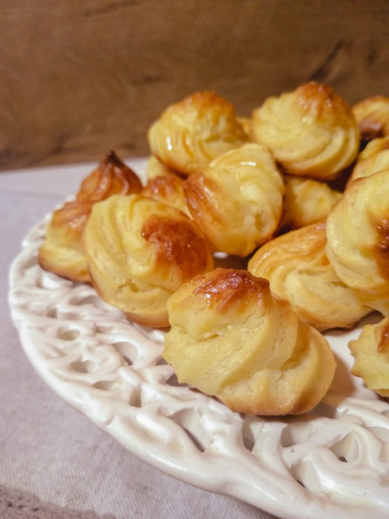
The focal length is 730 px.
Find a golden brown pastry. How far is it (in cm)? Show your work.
Position in the image: (246, 346)
Edges: (170, 298), (324, 393)
Apparent span = √((324 − 170)² + (393 − 298)²) = 181 px
Real span ≈ 5.2 cm
Distance from the camera = focal length × real span ÷ apparent span = 730 × 5.2 ÷ 181 = 21.0 cm
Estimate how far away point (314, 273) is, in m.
0.243
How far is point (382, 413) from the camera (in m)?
0.209
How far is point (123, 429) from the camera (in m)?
0.202
